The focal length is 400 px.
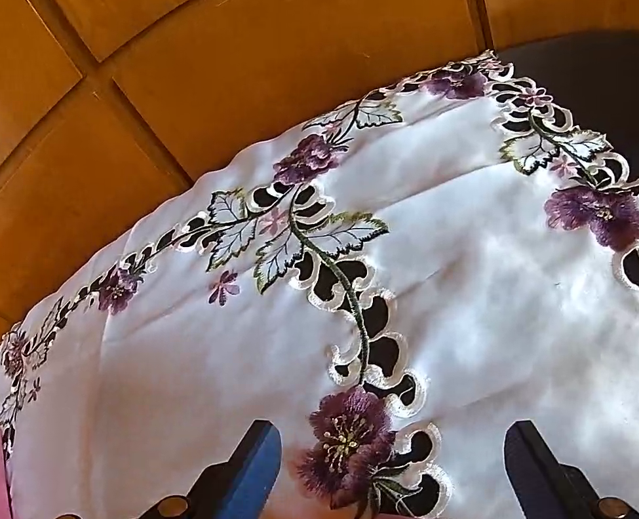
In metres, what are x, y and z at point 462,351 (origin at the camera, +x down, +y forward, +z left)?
(0.043, 0.179, -0.068)

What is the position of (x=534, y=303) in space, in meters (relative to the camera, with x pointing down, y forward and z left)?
(0.020, 0.177, -0.105)

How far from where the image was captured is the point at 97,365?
0.298m

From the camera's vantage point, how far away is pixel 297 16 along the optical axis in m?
0.353

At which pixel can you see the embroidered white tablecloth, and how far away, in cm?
(498, 305), 18.5 cm

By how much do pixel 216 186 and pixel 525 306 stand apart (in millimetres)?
288

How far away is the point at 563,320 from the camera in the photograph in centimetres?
16.5

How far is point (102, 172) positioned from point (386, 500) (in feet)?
1.443

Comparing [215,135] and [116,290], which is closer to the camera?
[116,290]

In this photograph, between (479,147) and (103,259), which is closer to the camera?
(479,147)

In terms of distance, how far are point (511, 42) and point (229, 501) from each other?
508 mm

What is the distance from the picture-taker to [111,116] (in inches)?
14.81

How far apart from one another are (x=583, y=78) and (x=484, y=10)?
0.159 meters

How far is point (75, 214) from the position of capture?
437 millimetres

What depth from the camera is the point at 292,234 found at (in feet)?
0.927

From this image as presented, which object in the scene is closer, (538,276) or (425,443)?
(425,443)

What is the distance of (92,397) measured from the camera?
0.279 metres

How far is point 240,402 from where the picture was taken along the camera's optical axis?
21.8 centimetres
